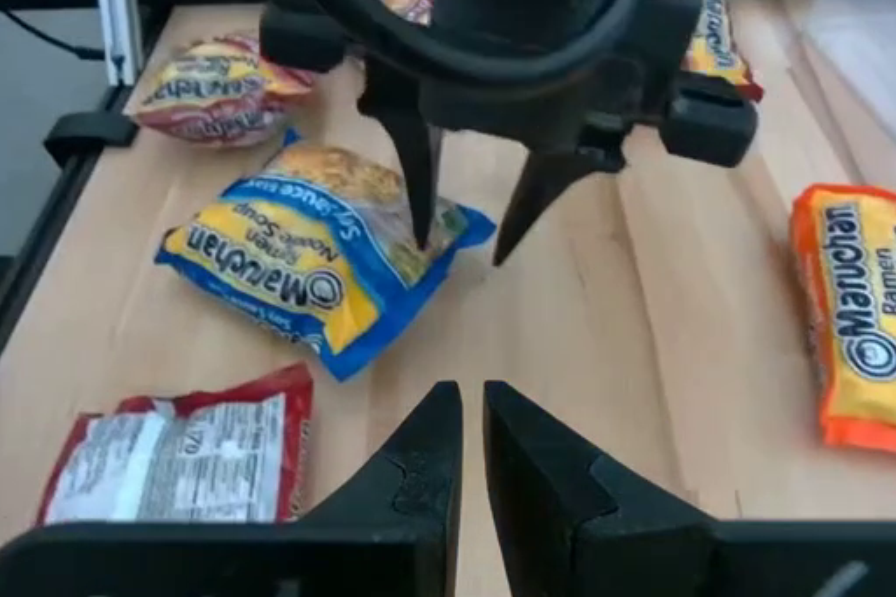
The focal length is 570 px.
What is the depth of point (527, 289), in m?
0.302
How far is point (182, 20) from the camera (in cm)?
46.5
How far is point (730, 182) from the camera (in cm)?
34.1
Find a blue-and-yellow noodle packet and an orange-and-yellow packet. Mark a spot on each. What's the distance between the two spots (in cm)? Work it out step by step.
Blue-and-yellow noodle packet: pixel (296, 249), depth ≈ 27.2 cm
Orange-and-yellow packet: pixel (891, 249), depth ≈ 26.6 cm
Gap across the image ≈ 28.2 cm
Depth gap = 27.2 - 26.6 = 0.6 cm
Total distance = sqrt(gap across the image^2 + depth gap^2) = sqrt(28.2^2 + 0.6^2) = 28.2 cm
